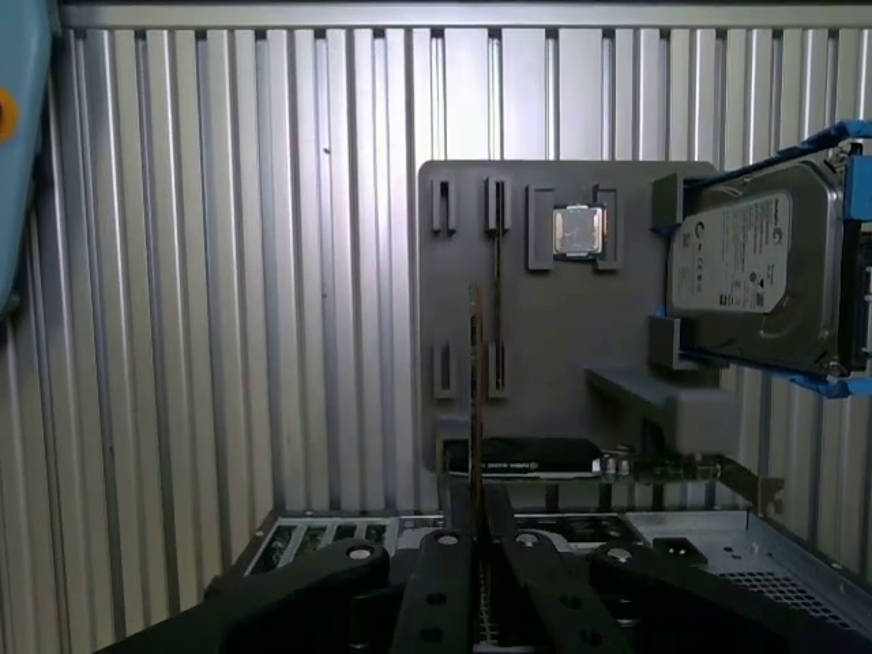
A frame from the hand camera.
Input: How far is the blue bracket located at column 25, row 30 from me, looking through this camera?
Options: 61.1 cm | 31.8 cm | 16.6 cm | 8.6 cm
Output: 31.8 cm
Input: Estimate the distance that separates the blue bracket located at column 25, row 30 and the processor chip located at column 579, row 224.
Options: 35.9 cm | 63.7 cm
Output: 35.9 cm
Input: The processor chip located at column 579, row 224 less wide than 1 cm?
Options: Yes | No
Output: No
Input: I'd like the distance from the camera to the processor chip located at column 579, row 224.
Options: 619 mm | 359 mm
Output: 359 mm
